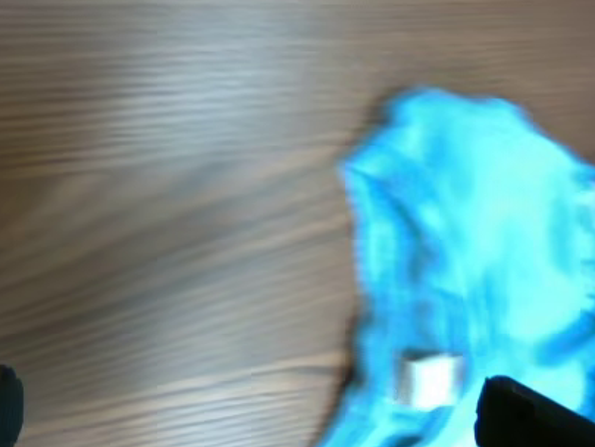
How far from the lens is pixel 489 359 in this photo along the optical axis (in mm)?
316

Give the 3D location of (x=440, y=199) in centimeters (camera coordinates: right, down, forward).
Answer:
(8.1, -1.4, 28.5)

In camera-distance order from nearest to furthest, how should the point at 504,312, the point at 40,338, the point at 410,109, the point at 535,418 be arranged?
1. the point at 535,418
2. the point at 40,338
3. the point at 410,109
4. the point at 504,312

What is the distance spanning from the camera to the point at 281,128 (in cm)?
24.7

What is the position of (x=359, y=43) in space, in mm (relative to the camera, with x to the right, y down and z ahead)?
(31, -94, 252)

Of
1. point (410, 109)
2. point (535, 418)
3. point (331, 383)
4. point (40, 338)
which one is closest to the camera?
point (535, 418)

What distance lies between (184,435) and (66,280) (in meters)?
0.113

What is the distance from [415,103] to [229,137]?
10.4cm

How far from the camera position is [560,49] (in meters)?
0.294

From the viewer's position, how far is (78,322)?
9.18 inches

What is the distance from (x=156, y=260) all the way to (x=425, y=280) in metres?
0.159

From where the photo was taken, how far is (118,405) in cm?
25.0

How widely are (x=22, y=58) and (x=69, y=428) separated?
188 millimetres

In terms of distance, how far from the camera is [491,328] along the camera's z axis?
12.40 inches

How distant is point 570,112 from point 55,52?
29.4cm

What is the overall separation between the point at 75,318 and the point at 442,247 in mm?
210

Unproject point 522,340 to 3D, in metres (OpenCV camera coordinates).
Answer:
(0.146, 0.076, 0.325)

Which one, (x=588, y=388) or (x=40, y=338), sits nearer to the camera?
(x=40, y=338)

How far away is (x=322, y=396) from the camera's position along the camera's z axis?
0.292 m

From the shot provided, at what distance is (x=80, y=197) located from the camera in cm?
22.1

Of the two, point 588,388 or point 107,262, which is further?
point 588,388

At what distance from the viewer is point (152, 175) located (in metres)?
0.230

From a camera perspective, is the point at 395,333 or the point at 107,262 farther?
the point at 395,333
